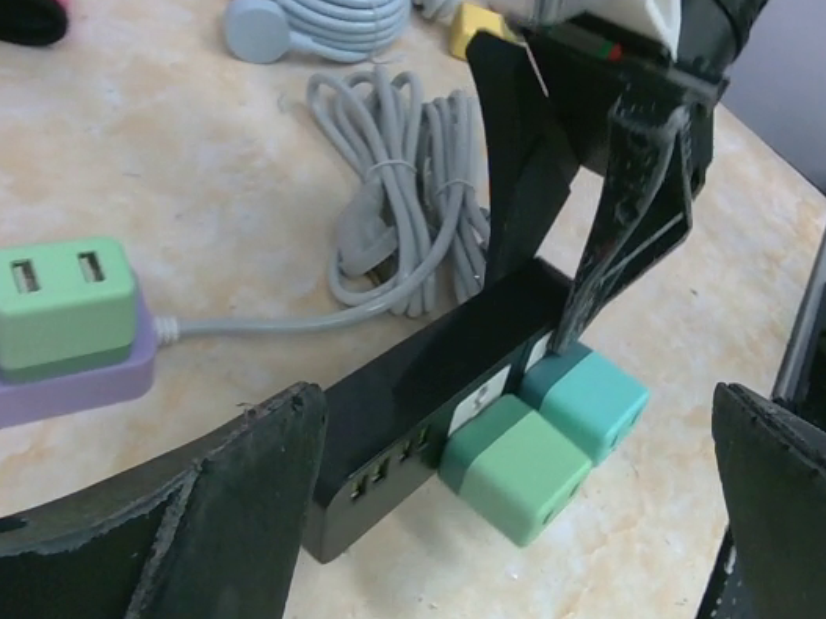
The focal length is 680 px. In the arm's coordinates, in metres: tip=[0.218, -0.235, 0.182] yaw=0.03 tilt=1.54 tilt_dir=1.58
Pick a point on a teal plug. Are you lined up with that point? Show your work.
Teal plug: pixel (580, 390)
Going straight down, the gripper lands at: (338, 597)
Error right in the picture ≈ 0.071 m
Error up in the picture ≈ 0.071 m
Picture right, in the arm's axes = (cos(yaw), sin(yaw)) = (cos(0.03), sin(0.03)) = (1.000, 0.030)
Picture up, in the arm's axes = (-sin(yaw), cos(yaw)) = (-0.030, 1.000)
Move = error right · picture right + error up · picture up = 0.071 · (1.000, 0.030) + 0.071 · (-0.030, 1.000) = (0.069, 0.073) m
Target = tip + move = (0.218, -0.235) + (0.069, 0.073) = (0.287, -0.162) m
Length of the move = √(0.069² + 0.073²) = 0.100 m
Lined up (within 0.02 m)? 0.100 ≥ 0.02, so no
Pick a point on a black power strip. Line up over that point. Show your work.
Black power strip: pixel (461, 362)
Going straight down, the gripper lands at: (338, 597)
Error right in the picture ≈ 0.015 m
Error up in the picture ≈ 0.063 m
Picture right, in the arm's axes = (cos(yaw), sin(yaw)) = (cos(0.03), sin(0.03)) = (1.000, 0.030)
Picture up, in the arm's axes = (-sin(yaw), cos(yaw)) = (-0.030, 1.000)
Move = error right · picture right + error up · picture up = 0.015 · (1.000, 0.030) + 0.063 · (-0.030, 1.000) = (0.013, 0.063) m
Target = tip + move = (0.218, -0.235) + (0.013, 0.063) = (0.231, -0.172) m
Length of the move = √(0.013² + 0.063²) = 0.064 m
Lined up already (within 0.02 m)? 0.064 ≥ 0.02, so no
